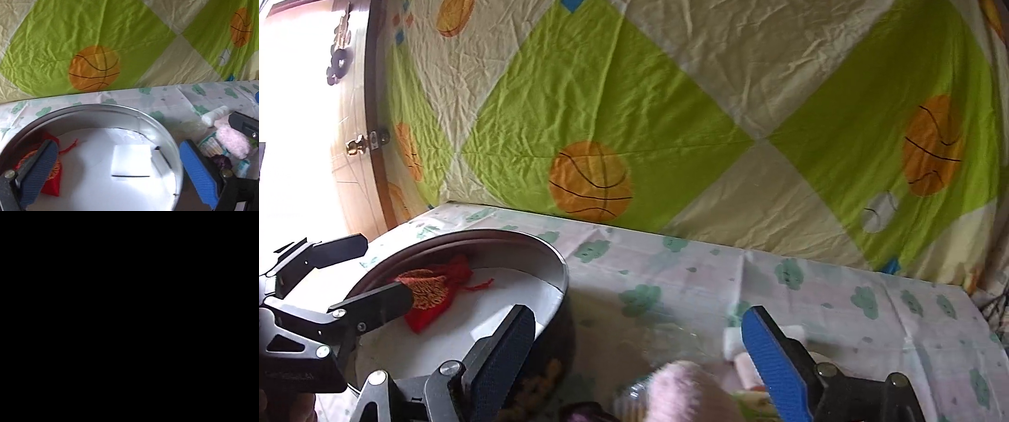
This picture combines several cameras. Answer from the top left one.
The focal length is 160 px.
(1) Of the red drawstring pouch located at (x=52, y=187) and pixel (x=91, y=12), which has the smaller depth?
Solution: the red drawstring pouch located at (x=52, y=187)
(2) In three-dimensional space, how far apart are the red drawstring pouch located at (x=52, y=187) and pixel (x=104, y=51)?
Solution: approximately 33.6 centimetres
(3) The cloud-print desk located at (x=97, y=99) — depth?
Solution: approximately 44.1 centimetres
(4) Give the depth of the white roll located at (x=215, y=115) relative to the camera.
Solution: approximately 31.4 centimetres
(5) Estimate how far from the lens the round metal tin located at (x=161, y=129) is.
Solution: approximately 23.1 centimetres
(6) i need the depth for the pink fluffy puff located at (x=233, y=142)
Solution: approximately 19.5 centimetres
